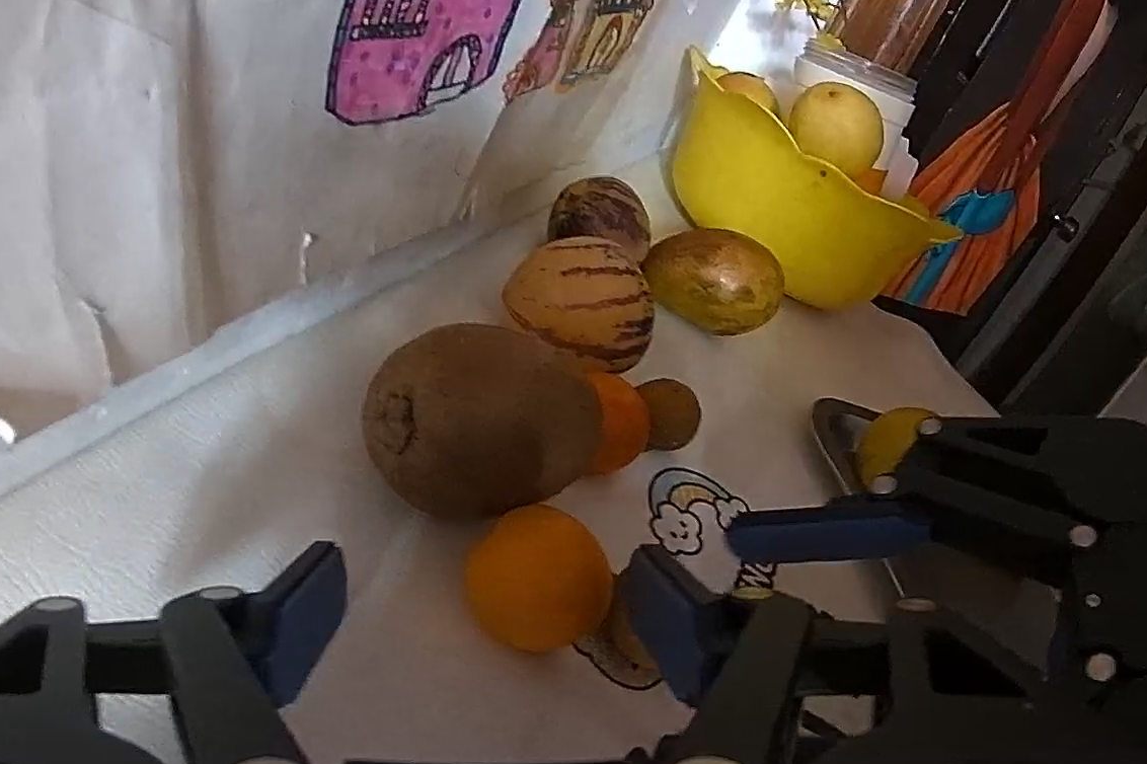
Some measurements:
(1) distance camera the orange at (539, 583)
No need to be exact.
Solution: 164mm
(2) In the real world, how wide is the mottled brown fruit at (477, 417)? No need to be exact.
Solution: 59mm
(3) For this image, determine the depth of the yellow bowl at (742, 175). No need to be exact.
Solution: 420mm
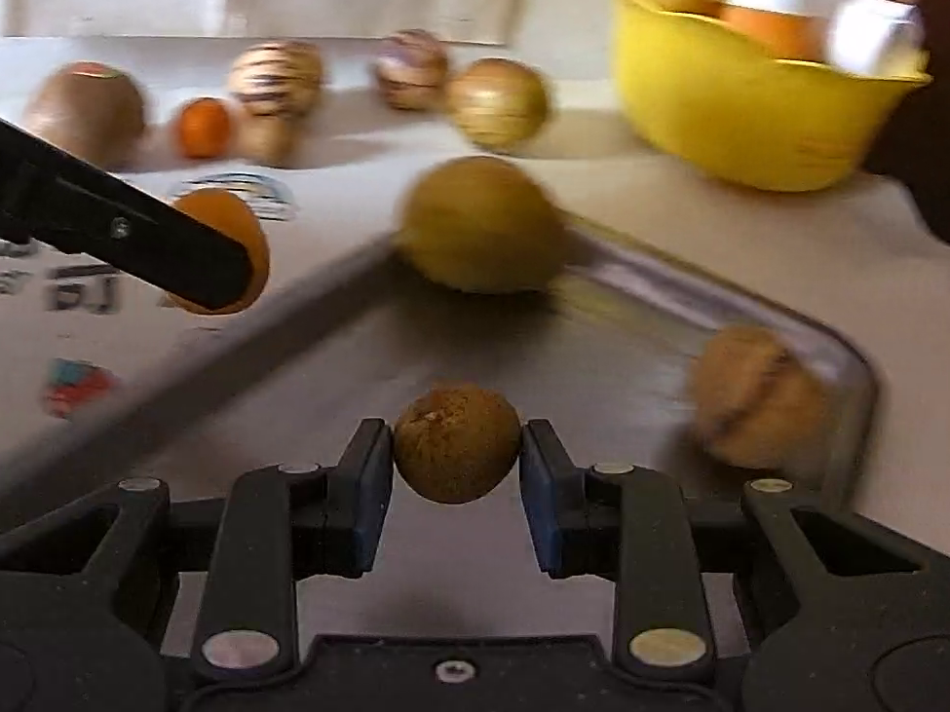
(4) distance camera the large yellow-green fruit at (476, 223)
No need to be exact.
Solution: 263mm
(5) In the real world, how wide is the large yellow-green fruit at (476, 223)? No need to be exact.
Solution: 63mm
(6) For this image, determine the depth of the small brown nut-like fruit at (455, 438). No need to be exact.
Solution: 138mm
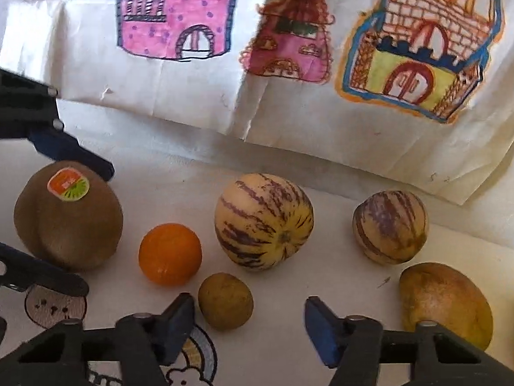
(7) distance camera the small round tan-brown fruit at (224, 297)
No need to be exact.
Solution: 155mm
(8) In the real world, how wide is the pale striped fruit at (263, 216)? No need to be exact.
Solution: 51mm
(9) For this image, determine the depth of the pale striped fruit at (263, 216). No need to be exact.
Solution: 158mm
